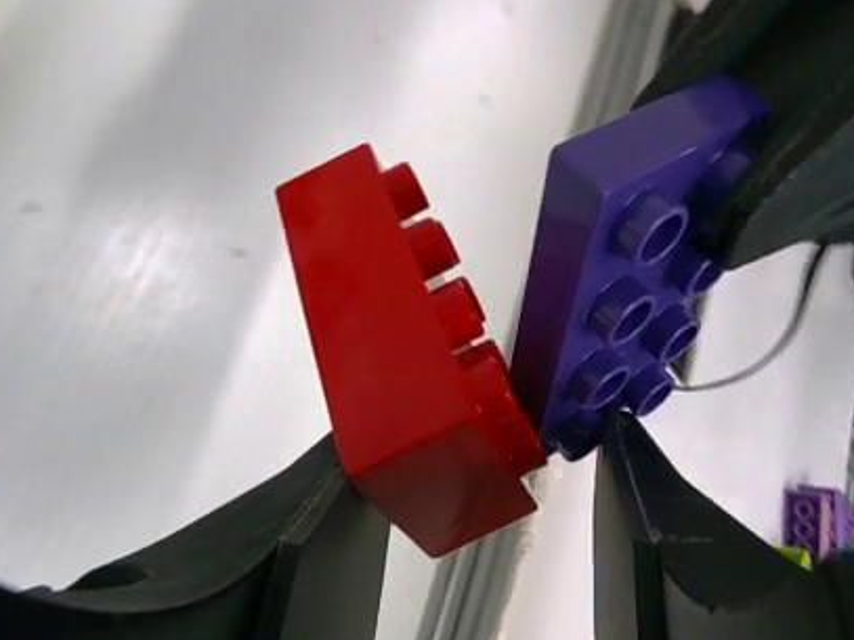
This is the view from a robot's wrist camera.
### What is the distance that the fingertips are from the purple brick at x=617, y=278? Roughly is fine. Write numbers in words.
Five centimetres.

